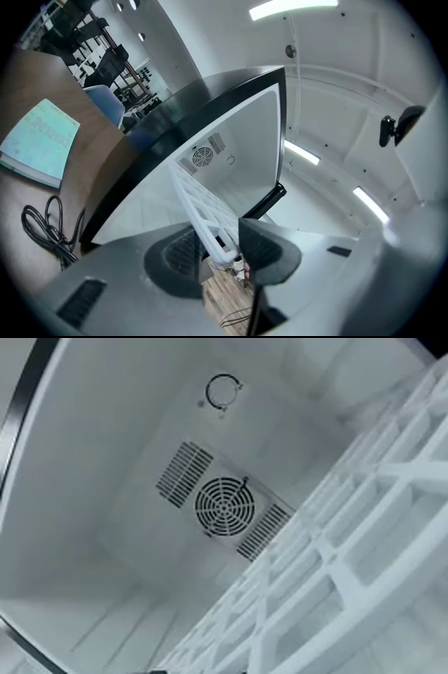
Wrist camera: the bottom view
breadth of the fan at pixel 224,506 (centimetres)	8.0
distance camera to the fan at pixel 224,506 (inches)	13.7
